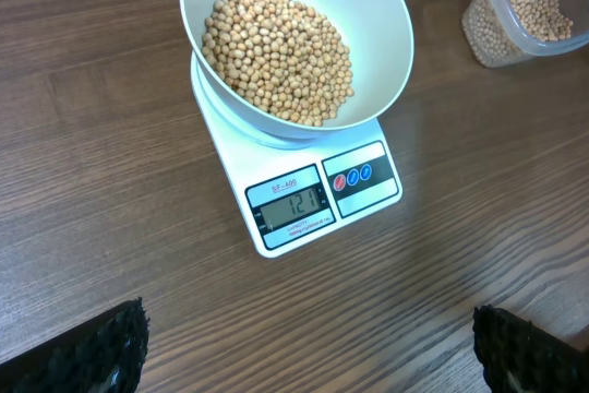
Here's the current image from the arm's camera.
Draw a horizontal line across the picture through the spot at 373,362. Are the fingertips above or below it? In the picture, the fingertips are above the spot at 373,362.
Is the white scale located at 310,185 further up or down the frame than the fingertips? In the frame, the white scale located at 310,185 appears further up.
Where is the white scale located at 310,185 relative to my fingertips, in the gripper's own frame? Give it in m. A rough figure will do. Shift 0.01 meters left, 0.05 meters down and 0.21 meters forward.
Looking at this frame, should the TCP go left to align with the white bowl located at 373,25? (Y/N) N
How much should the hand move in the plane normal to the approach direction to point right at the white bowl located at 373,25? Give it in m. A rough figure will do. The in-plane displacement from the gripper axis to the white bowl located at 373,25 amounts to 0.05 meters right and 0.07 meters up.
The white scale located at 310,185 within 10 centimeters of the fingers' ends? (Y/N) N
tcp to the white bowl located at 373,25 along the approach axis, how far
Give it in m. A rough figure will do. Something like 0.26 meters.
